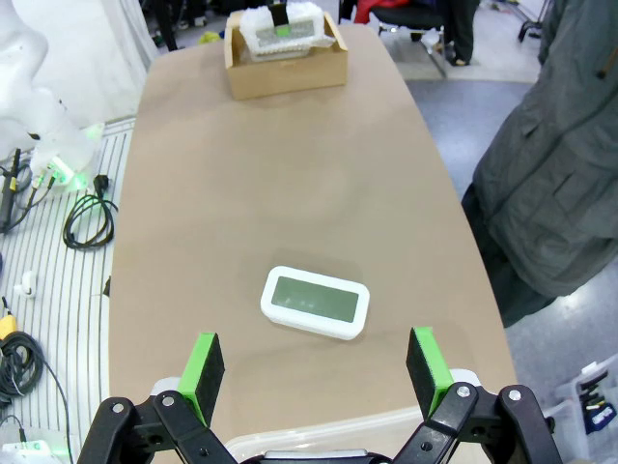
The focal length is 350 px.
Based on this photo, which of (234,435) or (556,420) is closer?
(234,435)

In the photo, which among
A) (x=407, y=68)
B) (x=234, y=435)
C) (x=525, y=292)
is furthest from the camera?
(x=407, y=68)

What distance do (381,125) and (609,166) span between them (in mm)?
420

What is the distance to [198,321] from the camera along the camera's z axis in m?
0.48

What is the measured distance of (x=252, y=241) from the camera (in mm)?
539

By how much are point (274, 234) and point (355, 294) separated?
0.17 metres

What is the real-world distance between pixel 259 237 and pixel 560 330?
5.107 feet

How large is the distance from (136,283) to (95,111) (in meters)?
1.80

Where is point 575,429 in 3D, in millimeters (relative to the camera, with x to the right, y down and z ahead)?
(1115, 798, 1002)

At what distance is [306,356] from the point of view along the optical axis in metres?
0.46

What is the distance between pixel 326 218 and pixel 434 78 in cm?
201.1

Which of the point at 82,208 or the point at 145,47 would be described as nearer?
the point at 82,208

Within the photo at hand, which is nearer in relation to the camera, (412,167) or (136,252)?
(136,252)

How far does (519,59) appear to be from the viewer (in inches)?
90.08

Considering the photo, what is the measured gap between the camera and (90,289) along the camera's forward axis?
653 millimetres

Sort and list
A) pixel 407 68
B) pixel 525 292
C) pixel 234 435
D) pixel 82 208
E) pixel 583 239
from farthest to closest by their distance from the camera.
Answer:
pixel 407 68 → pixel 82 208 → pixel 525 292 → pixel 583 239 → pixel 234 435

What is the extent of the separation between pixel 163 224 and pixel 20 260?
53.2 cm

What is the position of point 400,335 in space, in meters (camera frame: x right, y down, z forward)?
(0.126, 0.134, 0.464)

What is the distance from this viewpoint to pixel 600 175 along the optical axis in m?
0.38

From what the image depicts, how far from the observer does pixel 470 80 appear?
6.846ft

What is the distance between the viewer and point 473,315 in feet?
1.54

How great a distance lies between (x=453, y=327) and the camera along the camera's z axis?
46.4 cm

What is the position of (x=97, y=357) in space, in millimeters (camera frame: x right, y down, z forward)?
(-426, 236, 588)
